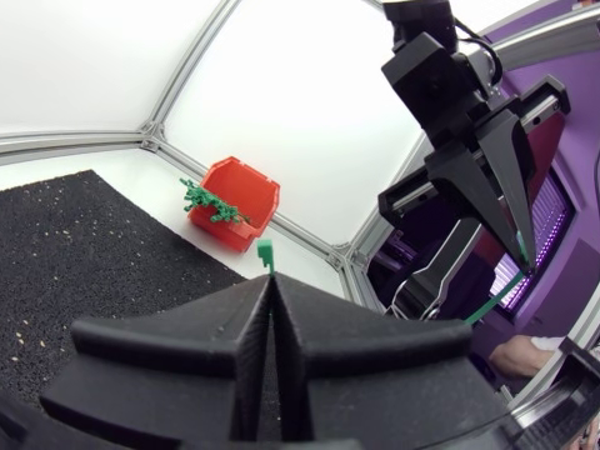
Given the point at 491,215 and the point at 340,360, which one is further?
the point at 491,215

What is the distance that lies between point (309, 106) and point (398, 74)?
2.120ft

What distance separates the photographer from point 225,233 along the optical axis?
1.704 ft

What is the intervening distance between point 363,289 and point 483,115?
58.5cm

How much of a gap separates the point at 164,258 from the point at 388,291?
0.855m

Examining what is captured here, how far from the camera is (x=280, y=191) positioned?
0.807m

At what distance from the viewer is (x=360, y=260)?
815 mm

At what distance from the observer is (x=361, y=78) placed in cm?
72.0

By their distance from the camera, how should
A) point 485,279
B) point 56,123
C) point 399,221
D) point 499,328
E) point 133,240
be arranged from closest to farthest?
point 399,221
point 133,240
point 56,123
point 485,279
point 499,328

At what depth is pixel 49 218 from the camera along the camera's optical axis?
0.819 ft

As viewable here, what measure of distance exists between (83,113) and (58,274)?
41.9cm

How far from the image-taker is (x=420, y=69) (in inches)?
5.35

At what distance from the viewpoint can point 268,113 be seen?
0.747 metres

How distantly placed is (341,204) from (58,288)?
0.729 m

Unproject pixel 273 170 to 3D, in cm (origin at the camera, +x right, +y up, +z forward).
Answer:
(-7.6, 15.4, 79.3)

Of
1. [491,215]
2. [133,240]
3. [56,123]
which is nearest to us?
[491,215]

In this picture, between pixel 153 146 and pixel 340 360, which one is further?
pixel 153 146

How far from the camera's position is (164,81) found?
66.4cm

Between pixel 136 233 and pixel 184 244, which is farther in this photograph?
pixel 184 244

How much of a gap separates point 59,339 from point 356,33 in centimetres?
91.8

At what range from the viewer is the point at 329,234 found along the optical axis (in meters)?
0.845

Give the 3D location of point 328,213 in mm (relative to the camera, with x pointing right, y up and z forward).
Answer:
(83, 34, 827)

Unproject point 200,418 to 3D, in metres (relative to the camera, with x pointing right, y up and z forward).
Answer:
(-0.013, -0.027, 0.031)
